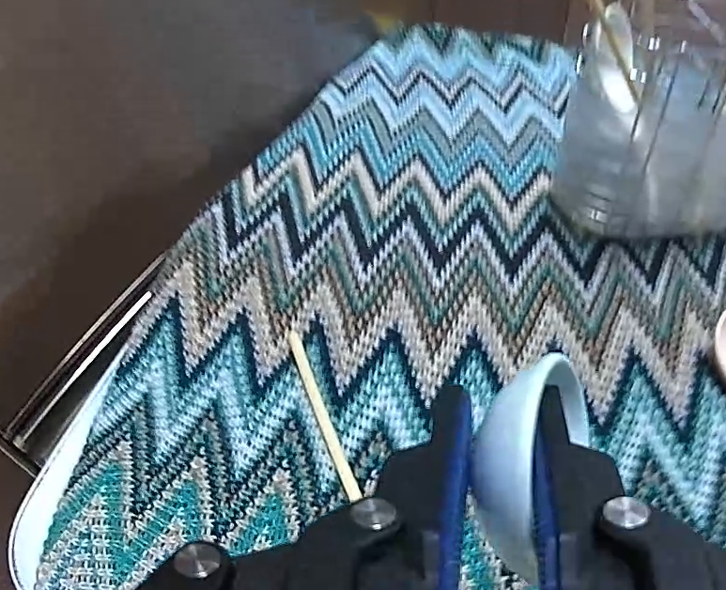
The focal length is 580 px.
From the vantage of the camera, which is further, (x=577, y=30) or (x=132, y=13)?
(x=577, y=30)

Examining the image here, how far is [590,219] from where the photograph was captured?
321 millimetres

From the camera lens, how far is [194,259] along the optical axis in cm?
32.4

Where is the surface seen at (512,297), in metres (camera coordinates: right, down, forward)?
(0.080, 0.002, 0.303)

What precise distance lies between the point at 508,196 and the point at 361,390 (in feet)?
0.54

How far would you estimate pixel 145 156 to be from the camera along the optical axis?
333mm

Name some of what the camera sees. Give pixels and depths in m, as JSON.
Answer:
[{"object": "pale blue spoon", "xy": [523, 463], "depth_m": 0.099}, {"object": "table", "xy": [320, 218], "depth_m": 0.351}]

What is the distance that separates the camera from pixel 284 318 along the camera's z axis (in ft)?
1.00

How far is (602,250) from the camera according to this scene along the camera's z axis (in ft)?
1.05

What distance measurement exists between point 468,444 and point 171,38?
0.984 ft

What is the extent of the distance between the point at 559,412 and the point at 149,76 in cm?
29.9

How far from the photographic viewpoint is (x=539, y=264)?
0.32 m

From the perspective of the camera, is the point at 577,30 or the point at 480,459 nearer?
the point at 480,459

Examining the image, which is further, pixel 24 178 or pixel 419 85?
pixel 419 85

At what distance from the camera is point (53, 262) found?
30.1 centimetres

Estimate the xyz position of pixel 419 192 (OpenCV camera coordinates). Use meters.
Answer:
(0.035, -0.065, 0.362)

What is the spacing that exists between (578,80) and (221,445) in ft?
0.86

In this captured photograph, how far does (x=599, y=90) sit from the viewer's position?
267 mm
